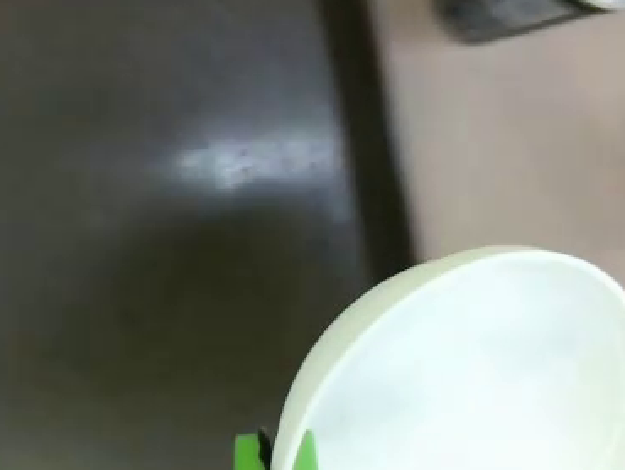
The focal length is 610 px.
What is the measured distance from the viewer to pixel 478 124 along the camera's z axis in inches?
12.13

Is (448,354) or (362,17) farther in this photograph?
(362,17)

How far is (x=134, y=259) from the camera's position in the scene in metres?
0.267

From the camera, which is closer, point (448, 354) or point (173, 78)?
point (448, 354)

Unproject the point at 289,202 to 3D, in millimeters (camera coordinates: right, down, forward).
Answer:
(-10, -15, 284)

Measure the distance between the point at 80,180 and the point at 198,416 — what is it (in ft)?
0.417

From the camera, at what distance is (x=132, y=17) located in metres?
0.251

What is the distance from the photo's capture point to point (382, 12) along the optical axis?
0.293m

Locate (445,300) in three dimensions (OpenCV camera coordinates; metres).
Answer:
(0.031, 0.015, 0.139)

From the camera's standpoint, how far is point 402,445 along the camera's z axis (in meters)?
0.155

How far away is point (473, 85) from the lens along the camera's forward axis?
305 mm

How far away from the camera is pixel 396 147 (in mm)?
294

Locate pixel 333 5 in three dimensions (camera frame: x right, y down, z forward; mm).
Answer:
(12, -107, 275)

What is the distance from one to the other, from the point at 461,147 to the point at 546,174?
0.178 ft

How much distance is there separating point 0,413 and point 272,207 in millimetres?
165

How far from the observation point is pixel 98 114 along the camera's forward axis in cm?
25.3

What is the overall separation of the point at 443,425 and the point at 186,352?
15.7cm

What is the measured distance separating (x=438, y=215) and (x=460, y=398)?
16.4 centimetres

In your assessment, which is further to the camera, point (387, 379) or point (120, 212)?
point (120, 212)

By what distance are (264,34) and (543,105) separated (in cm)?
15.5

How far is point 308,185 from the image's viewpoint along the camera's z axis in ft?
0.936
